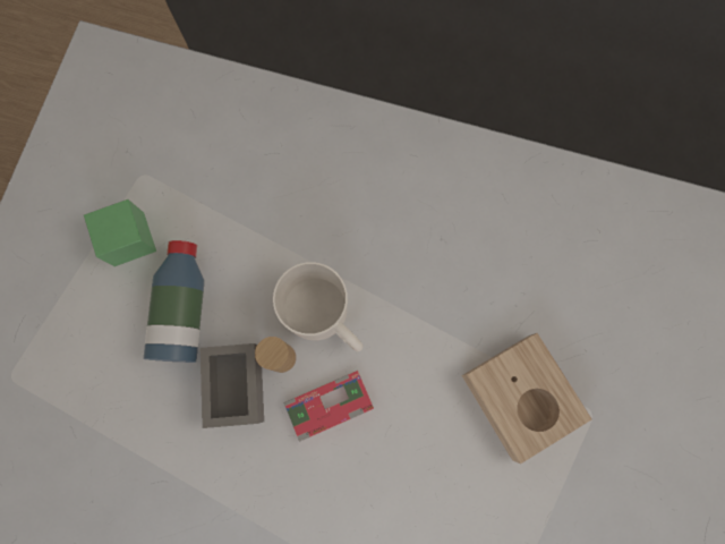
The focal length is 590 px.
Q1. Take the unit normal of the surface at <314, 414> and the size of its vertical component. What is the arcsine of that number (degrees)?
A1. 90

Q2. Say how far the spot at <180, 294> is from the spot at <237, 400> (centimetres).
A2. 12

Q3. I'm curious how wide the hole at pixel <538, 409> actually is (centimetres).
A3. 4

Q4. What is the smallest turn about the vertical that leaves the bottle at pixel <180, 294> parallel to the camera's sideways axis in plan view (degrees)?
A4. 88

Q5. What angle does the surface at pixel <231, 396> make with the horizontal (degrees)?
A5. 0

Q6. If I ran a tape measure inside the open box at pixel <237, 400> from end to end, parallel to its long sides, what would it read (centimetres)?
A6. 6

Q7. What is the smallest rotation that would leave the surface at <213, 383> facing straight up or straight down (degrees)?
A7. 85

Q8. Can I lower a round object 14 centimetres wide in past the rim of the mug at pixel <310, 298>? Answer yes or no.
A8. No

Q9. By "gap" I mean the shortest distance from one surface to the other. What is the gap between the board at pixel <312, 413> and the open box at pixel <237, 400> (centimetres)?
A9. 2

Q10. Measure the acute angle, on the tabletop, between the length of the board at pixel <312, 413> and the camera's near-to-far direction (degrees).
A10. 65

